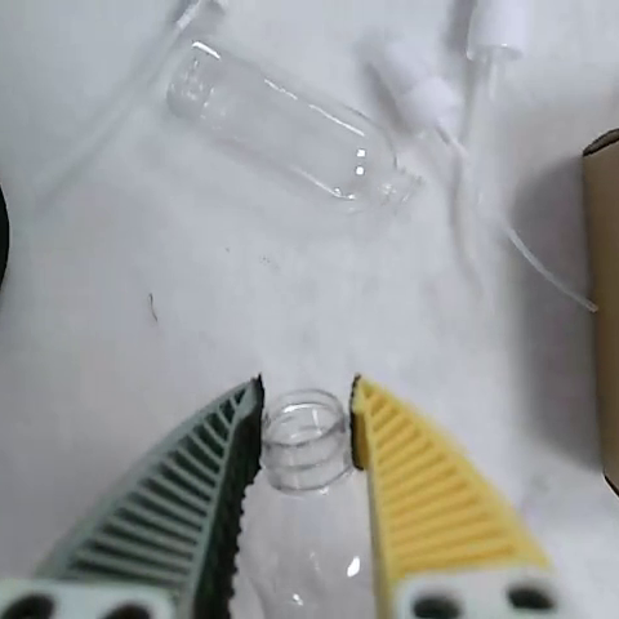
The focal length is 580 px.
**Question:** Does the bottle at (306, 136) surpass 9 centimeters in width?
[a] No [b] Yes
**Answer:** a

